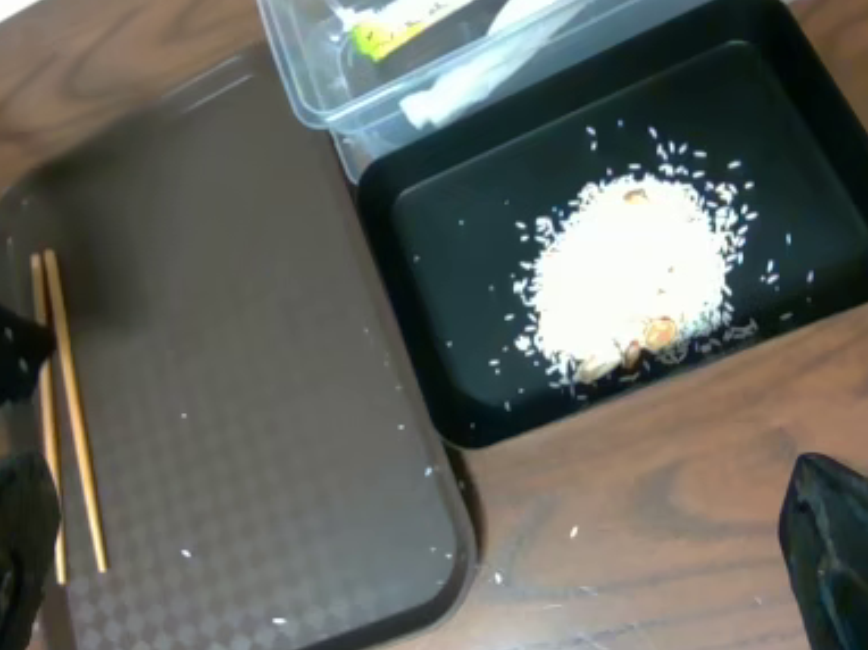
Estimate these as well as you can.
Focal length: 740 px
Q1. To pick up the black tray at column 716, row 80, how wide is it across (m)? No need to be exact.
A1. Roughly 0.19 m.

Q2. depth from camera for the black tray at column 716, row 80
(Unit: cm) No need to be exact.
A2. It's 44 cm away.

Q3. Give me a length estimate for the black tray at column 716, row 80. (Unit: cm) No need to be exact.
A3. Best guess, 28 cm.

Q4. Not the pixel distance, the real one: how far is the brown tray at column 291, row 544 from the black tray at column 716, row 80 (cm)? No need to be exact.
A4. Roughly 39 cm in a straight line.

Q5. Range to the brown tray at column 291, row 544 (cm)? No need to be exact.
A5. Roughly 46 cm.

